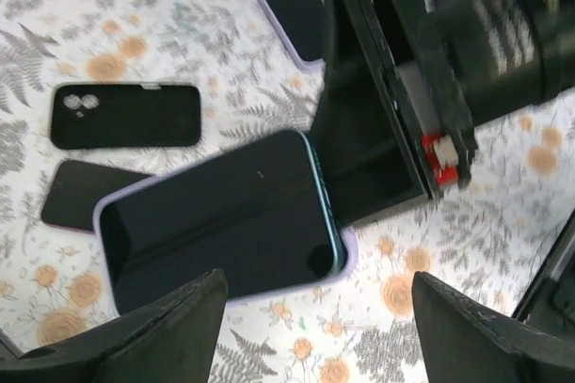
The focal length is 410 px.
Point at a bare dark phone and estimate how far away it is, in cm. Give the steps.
Position in the image: (86, 181)
Opposite edges: (87, 230), (100, 165)
Size in pixels = sqrt((100 - 87)^2 + (230 - 165)^2) = 66 px
Actual size: about 6.8 cm
Distance = focal length * actual size / size in pixels = 410 * 6.8 / 66 = 42.2 cm
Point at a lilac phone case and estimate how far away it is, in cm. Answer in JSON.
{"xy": [310, 66], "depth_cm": 48.6}
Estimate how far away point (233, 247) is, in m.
0.194
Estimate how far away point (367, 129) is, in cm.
17.3
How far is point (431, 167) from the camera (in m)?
0.154
